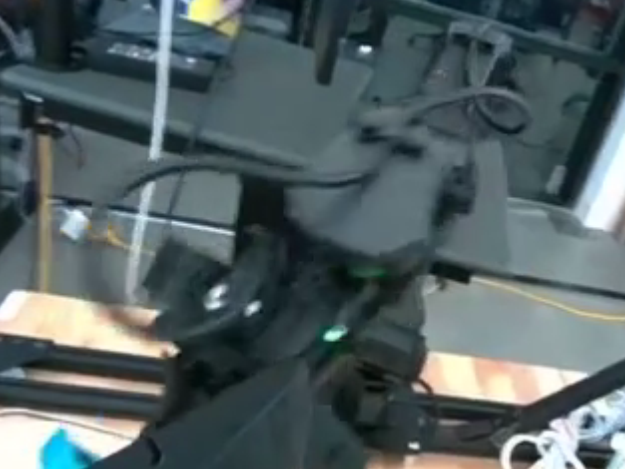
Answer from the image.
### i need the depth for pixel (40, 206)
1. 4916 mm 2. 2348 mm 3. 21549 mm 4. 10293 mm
2.

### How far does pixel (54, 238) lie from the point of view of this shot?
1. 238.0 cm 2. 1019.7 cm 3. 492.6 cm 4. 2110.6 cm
1.

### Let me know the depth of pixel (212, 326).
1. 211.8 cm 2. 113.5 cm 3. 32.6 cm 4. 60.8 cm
3.

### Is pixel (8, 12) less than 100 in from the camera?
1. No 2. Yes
2.

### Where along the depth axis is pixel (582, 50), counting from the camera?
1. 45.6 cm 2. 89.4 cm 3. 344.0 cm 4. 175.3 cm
3.

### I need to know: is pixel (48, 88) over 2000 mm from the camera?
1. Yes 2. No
2.

